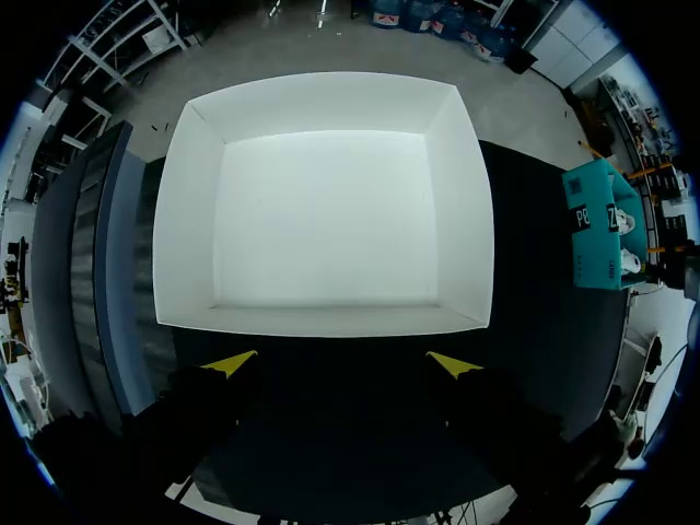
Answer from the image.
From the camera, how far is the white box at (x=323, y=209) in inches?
14 in
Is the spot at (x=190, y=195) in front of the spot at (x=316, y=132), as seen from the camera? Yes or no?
Yes
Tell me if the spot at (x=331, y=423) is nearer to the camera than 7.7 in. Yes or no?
No
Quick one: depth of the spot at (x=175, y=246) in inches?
9 in
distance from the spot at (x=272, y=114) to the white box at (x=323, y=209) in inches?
7 in
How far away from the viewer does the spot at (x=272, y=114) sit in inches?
11 in
